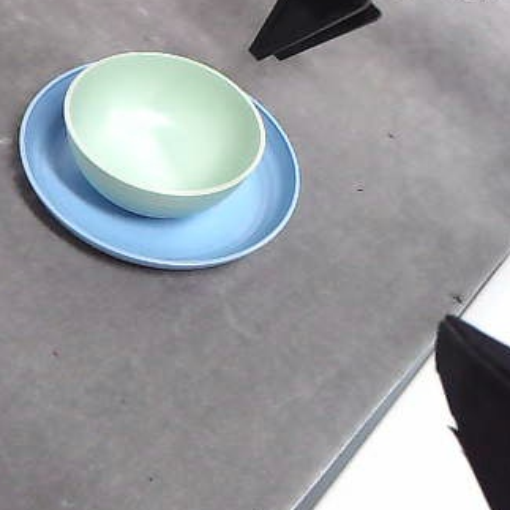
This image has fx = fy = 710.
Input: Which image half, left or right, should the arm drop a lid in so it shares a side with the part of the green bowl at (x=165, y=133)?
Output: Left.
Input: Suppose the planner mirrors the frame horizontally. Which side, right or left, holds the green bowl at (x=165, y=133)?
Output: Right.
